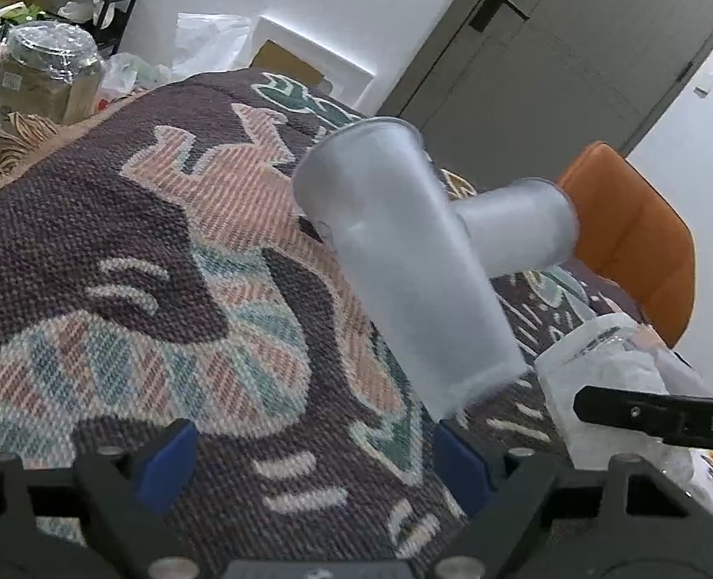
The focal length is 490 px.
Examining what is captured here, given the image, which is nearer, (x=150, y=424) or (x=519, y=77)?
(x=150, y=424)

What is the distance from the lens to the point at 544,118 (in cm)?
163.0

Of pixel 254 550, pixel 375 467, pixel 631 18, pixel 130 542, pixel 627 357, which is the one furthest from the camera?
pixel 631 18

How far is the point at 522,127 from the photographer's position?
1659 mm

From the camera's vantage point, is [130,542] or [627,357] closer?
[130,542]

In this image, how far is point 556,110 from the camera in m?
1.608

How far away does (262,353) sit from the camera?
0.673ft

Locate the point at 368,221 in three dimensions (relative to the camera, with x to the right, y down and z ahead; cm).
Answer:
(0.6, -3.3, 23.9)

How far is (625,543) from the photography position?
5.9cm

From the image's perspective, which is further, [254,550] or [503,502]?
[254,550]

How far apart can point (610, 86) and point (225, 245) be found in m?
1.793

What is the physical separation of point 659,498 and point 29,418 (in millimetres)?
174

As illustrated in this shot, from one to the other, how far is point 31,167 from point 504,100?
167.9 cm

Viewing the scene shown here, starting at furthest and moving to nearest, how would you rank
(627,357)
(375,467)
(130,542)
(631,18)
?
(631,18) > (627,357) > (375,467) > (130,542)

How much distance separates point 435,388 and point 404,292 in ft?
0.155

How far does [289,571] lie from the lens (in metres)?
0.057

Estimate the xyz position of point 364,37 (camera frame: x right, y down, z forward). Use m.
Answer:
(0.039, -0.862, 1.519)

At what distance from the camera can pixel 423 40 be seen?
151.0 centimetres

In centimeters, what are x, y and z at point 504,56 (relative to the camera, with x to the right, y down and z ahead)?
(52.7, -81.0, 151.4)

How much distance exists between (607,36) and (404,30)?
2.434 feet

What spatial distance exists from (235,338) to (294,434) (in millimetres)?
48

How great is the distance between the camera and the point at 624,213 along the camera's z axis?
83.9cm

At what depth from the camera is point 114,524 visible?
64mm
